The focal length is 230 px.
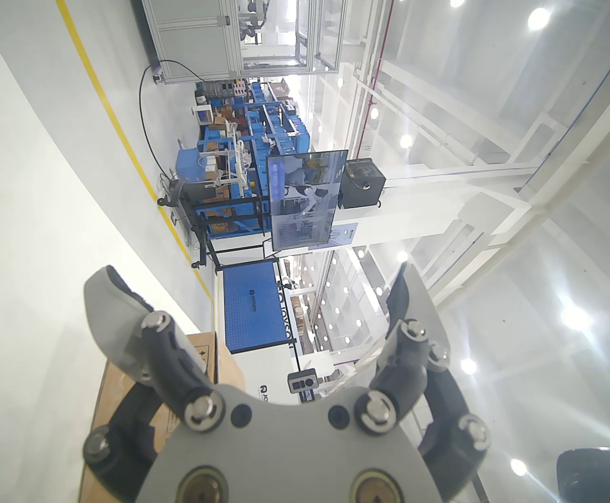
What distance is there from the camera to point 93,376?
291 mm

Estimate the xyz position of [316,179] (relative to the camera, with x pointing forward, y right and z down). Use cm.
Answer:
(236.1, 25.5, -78.5)

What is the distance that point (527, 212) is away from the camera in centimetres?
383.2

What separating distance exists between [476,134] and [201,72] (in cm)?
464.5

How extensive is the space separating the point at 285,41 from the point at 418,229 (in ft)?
12.111

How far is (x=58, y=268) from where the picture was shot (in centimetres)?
26.0

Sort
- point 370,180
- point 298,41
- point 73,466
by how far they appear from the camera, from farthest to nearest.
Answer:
1. point 370,180
2. point 298,41
3. point 73,466

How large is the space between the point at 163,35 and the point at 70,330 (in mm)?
3017

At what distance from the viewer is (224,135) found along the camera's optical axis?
4.013 meters

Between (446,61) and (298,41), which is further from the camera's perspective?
(446,61)

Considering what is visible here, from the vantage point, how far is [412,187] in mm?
3867

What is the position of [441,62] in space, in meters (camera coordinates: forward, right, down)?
(3.973, 2.805, -3.609)

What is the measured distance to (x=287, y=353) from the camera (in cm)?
316.6

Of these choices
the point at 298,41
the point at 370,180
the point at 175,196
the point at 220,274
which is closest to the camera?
the point at 175,196

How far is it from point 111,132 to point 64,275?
171.6 cm

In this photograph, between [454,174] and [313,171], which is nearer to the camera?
[313,171]

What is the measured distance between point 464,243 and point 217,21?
5.362 metres

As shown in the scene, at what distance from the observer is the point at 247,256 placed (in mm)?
3940

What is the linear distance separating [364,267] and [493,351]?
3.228m

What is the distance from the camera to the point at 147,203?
1846 millimetres

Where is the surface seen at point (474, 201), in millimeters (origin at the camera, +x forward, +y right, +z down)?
(4022, 3345, -993)

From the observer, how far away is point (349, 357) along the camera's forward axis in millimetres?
6352
